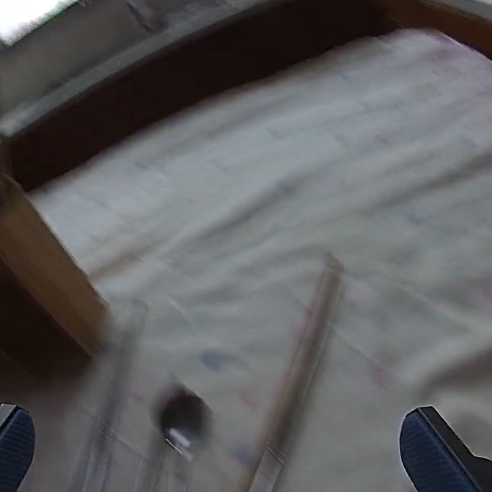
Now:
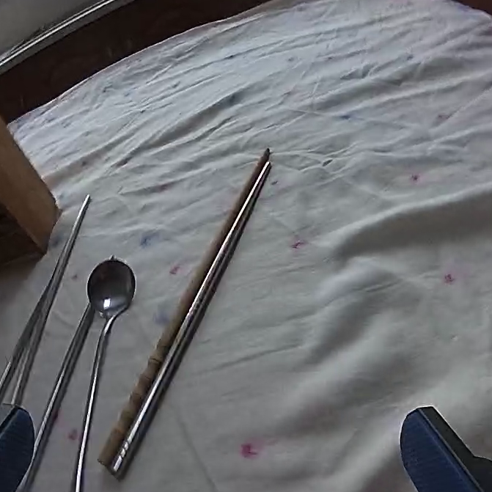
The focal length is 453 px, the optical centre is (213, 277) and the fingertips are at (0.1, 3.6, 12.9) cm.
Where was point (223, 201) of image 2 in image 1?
[290, 318]
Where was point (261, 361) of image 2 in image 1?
out of view
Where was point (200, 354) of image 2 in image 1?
out of view
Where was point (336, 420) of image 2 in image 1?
out of view
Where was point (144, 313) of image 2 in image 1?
[219, 448]
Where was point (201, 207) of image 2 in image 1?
[266, 324]
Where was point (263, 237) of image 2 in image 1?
[339, 365]
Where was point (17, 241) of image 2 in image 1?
[63, 347]
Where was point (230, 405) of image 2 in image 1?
out of view
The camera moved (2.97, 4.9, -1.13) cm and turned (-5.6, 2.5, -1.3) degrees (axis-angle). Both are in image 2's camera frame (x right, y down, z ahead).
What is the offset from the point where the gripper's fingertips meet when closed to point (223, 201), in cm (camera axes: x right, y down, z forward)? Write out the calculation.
In image 1: (290, 318)
Lens distortion: small
Without the rotation = (290, 318) rotated by (5.6, -2.5, 1.3) degrees = (269, 275)
Parallax in y = 275 − 201 = 74 px
Pixels from centre = 275 − 277 = -2 px
Depth = (focal length × move down − pixels from centre × move ahead) / parallax = (453 × 4.9 − (-2) × (-1.13)) / 74 = (2219.7 − 2.26) / 74 = 2217.44 / 74 = 30.0 cm
Right of the camera = (x − centre x) × depth / focal length = (223 − 213) × 30.0 / 453 = 0.7 cm
Down from the camera = (y − centre y) × depth / focal length = (201 − 277) × 30.0 / 453 = -5.0 cm
From the fingertips = (right, down, depth) − fingertips = (0.7, -5.0, 30.0) − (0.1, 3.6, 12.9) = (0.6, -8.6, 17.1) cm
Between the fingers? no
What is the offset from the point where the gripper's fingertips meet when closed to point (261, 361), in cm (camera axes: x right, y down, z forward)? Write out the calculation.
In image 1: out of view, so can't triangulate
Depth ≈ 19.9 cm
Right of the camera = (x − centre x) × depth / focal length = (261 − 213) × 19.9 / 453 = 2.1 cm
Down from the camera = (y − centre y) × depth / focal length = (361 − 277) × 19.9 / 453 = 3.7 cm
From the fingertips = (right, down, depth) − fingertips = (2.1, 3.7, 19.9) − (0.1, 3.6, 12.9) = (2.0, 0.1, 7.0) cm
Between the fingers? no
